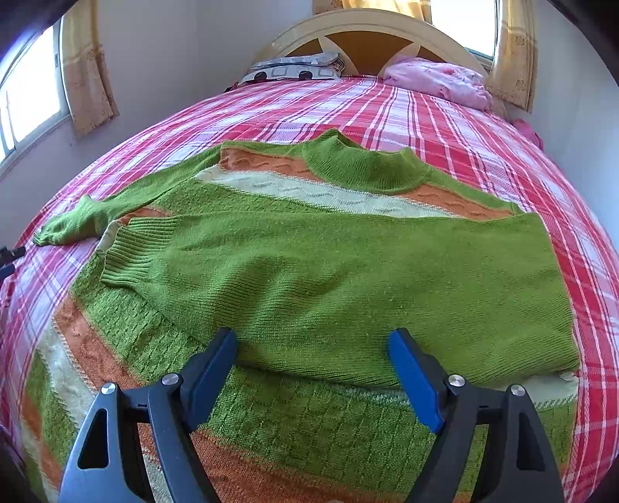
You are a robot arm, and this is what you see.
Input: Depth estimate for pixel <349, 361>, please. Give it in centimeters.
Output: 9.8
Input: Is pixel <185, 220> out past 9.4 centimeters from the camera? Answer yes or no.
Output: yes
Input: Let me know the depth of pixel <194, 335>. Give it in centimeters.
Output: 11.0
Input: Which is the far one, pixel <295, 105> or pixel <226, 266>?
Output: pixel <295, 105>
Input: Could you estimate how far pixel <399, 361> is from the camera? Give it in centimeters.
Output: 9.0
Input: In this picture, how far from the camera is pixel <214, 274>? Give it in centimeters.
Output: 13.0
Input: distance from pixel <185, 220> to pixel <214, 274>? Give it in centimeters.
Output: 7.6
